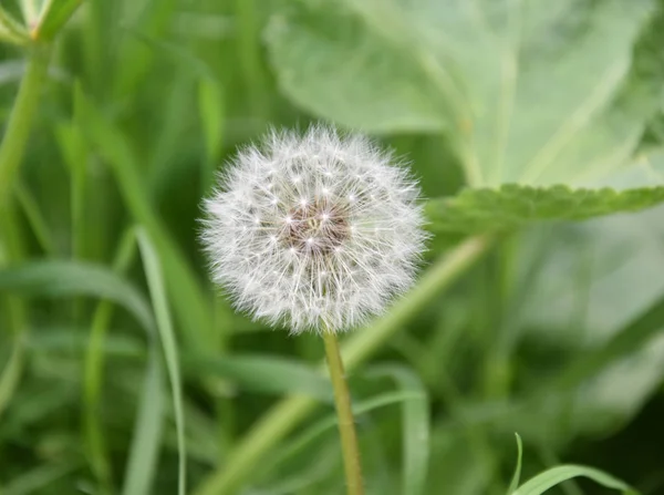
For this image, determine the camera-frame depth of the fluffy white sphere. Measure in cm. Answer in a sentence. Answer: The estimated depth of the fluffy white sphere from the camera is 26.7 cm.
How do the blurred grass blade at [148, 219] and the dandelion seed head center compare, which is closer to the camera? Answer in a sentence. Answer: Between the dandelion seed head center and the blurred grass blade at [148, 219], the nearer to the camera turns out to be the dandelion seed head center.
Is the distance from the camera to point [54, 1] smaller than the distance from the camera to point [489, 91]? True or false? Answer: True
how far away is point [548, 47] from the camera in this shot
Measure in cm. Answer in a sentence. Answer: In camera coordinates, point [548, 47] has a depth of 41.2 cm.
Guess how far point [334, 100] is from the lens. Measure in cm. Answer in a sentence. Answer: The camera sees point [334, 100] at a depth of 40.3 cm.
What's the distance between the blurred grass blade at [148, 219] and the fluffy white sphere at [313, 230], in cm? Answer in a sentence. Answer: The straight-line distance between the blurred grass blade at [148, 219] and the fluffy white sphere at [313, 230] is 12.6 cm.
